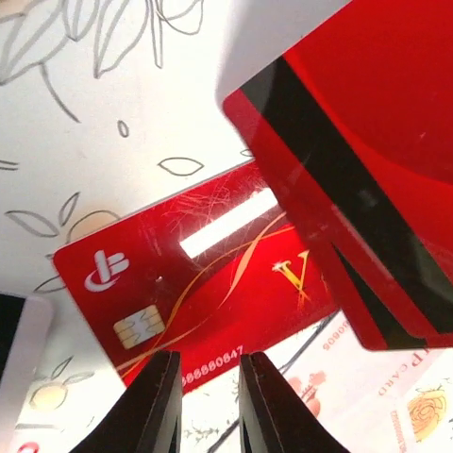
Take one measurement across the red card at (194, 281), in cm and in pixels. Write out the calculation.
True size ≈ 5.5 cm
Endpoints: (96, 336), (292, 227)
Size in the image = √((292 − 96)² + (336 − 227)²) = 224 px
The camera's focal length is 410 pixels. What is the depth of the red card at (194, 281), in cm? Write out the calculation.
Depth = focal length × true size / size in the image = 410 × 5.5 / 224 = 10.1 cm
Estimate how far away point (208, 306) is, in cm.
10.5
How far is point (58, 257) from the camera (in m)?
0.087
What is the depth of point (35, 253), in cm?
8.6
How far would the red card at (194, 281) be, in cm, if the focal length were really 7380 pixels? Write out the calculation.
Depth = focal length × true size / size in the image = 7380 × 5.5 / 224 = 181.2 cm
